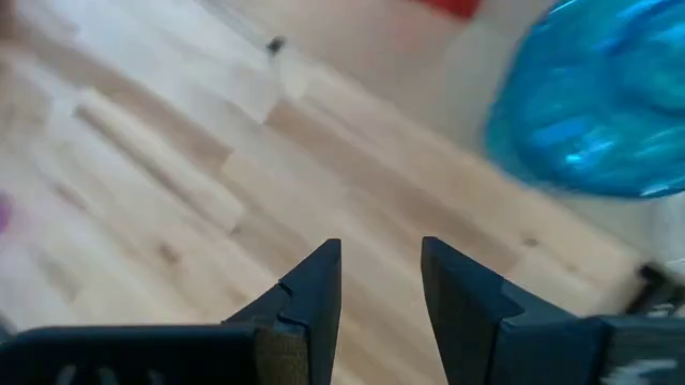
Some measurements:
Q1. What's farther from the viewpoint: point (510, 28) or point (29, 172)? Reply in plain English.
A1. Looks like point (29, 172).

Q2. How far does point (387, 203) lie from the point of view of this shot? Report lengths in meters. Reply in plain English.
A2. Looks like 0.344 m.

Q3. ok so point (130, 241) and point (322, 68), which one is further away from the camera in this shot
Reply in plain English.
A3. Point (130, 241) lies farther out.

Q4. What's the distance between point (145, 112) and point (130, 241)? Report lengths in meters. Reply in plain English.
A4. roughly 0.161 m

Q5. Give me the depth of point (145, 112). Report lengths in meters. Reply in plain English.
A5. It's 0.421 m away.

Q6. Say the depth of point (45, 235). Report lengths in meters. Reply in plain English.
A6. About 0.470 m.

